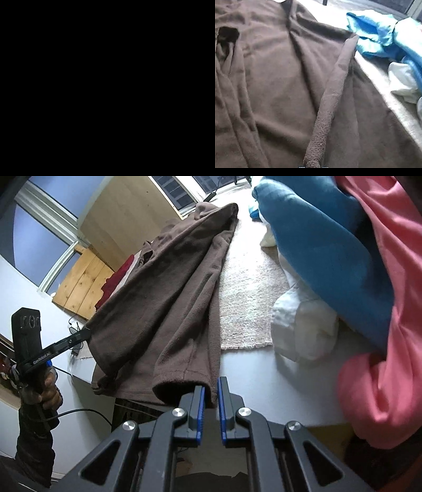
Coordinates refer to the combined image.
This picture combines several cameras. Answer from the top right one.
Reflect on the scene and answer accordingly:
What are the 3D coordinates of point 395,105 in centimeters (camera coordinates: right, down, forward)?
(14.1, 3.5, 32.8)

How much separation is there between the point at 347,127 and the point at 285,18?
291mm

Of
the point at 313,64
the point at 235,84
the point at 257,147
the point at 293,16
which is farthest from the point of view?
the point at 293,16

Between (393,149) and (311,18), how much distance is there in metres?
0.312

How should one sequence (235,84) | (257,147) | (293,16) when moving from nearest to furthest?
(257,147) → (235,84) → (293,16)

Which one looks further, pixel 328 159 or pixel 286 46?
pixel 286 46

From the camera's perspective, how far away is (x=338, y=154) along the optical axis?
203mm

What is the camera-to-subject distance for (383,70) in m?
0.395

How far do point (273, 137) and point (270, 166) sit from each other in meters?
0.034

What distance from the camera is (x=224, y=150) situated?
149 mm

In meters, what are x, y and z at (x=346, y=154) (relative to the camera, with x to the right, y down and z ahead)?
(0.032, 0.079, 0.205)

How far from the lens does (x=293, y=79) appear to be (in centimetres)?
27.3

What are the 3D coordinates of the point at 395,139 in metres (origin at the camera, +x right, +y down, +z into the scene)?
(0.106, 0.073, 0.237)

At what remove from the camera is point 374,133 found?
0.246 m

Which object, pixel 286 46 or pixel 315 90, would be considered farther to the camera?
pixel 286 46

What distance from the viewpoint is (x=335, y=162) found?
196 mm

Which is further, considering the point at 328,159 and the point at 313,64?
the point at 313,64

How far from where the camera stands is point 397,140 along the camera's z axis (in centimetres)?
23.5

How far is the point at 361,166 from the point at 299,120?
3.65 inches

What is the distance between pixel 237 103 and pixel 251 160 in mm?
69

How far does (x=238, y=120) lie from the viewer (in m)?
0.177

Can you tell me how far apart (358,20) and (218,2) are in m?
0.350

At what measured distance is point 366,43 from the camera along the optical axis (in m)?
0.423
